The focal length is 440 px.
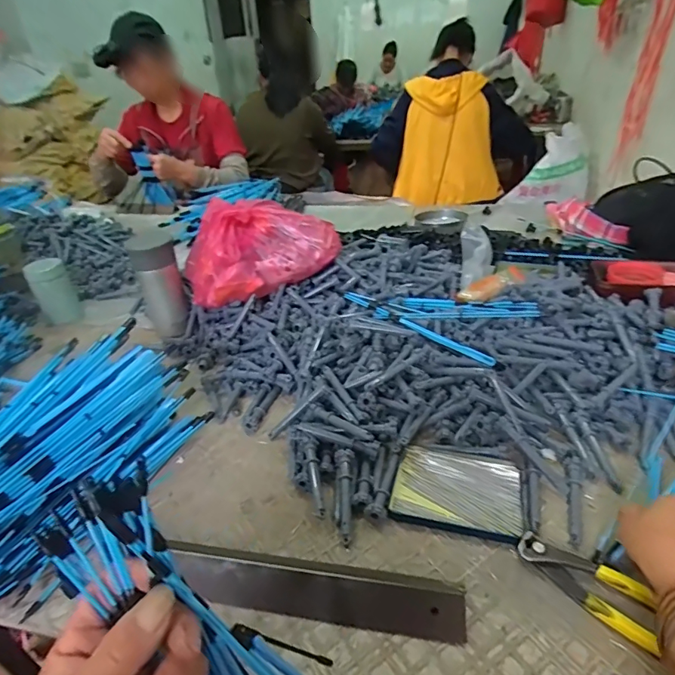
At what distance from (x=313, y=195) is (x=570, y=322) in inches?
38.31

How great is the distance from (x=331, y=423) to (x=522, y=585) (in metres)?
0.24

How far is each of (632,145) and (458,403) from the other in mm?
1434

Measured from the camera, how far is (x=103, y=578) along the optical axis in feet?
0.79

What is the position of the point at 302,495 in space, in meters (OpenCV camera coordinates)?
(-0.038, 0.170, 0.477)

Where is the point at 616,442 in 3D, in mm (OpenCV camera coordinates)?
(314, 118, 500)

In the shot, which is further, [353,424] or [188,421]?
[188,421]

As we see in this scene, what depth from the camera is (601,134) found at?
1.78 meters

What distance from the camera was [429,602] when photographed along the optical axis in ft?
1.17

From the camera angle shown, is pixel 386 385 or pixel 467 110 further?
pixel 467 110

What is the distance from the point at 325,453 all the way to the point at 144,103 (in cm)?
142.8

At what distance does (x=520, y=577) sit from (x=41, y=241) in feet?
3.72

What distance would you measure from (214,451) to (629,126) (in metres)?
1.66

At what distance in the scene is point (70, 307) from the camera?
925 millimetres

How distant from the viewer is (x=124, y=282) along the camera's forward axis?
0.97m

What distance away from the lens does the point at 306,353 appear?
0.63 meters

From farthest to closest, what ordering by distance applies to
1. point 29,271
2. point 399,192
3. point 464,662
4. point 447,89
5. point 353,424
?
point 399,192, point 447,89, point 29,271, point 353,424, point 464,662

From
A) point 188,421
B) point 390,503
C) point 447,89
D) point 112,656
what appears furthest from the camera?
point 447,89

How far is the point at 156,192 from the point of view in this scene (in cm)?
145.3

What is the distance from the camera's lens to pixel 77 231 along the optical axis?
110.4 cm

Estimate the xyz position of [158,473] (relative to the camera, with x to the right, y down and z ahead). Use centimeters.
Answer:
(-20.6, 15.6, 51.3)

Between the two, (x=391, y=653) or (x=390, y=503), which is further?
(x=390, y=503)

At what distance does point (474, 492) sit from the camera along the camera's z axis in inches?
18.22
